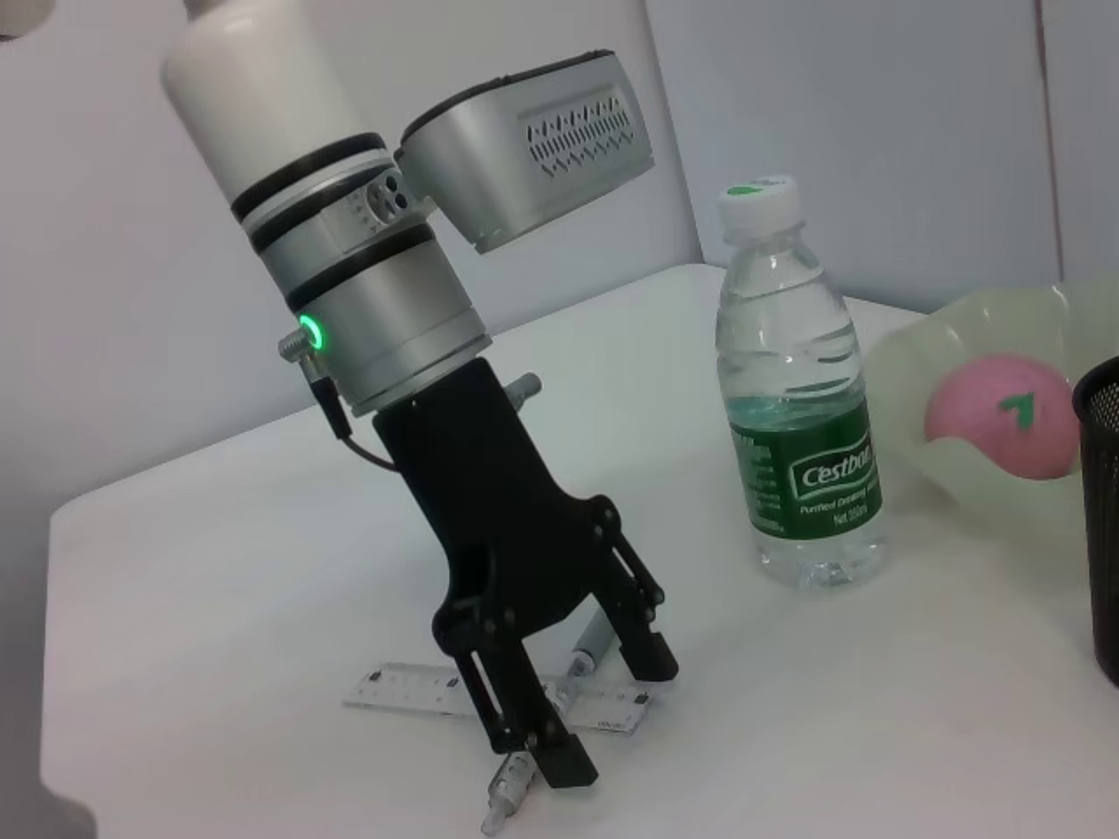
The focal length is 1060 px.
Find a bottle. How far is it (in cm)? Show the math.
Location: (791, 362)
Edge pixels: (752, 182), (833, 586)
Size in pixels = sqrt((833 - 752)^2 + (586 - 182)^2) = 412 px
Actual size ≈ 17.9 cm
Distance = focal length * actual size / size in pixels = 1060 * 17.9 / 412 = 46.1 cm
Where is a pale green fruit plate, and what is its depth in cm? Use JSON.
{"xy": [1062, 324], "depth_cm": 56.5}
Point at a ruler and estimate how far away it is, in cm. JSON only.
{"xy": [422, 689], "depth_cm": 47.8}
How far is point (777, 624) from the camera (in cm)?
45.6
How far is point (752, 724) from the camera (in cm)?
40.3
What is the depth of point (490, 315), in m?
0.96
